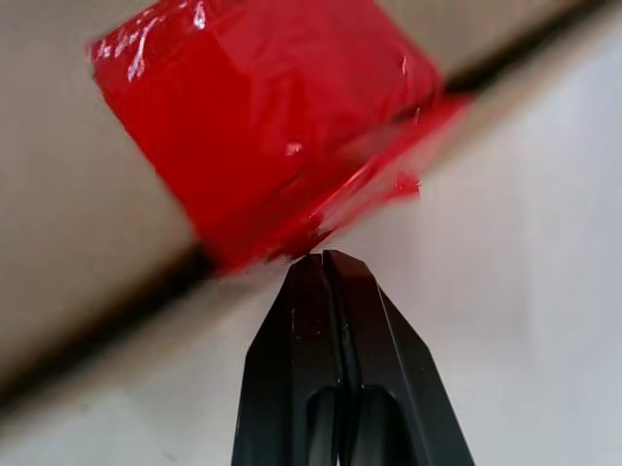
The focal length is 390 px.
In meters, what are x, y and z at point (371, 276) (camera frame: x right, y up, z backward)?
(0.014, -0.009, -0.078)

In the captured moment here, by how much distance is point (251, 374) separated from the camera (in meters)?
0.061

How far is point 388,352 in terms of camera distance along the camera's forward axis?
0.064 m

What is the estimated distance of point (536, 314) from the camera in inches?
4.89

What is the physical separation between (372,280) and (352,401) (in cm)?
2.4

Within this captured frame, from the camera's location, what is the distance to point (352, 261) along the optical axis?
8.4 centimetres

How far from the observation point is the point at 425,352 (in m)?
0.065

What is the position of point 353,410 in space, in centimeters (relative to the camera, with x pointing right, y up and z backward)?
(0.8, -2.9, -6.1)

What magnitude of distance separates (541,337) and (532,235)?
0.034m

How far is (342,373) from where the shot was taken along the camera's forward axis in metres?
0.062

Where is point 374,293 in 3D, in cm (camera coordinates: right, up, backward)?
(1.3, -1.2, -7.3)

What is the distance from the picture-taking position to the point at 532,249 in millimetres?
127

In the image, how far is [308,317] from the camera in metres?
0.069

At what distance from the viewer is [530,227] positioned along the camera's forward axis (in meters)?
0.128
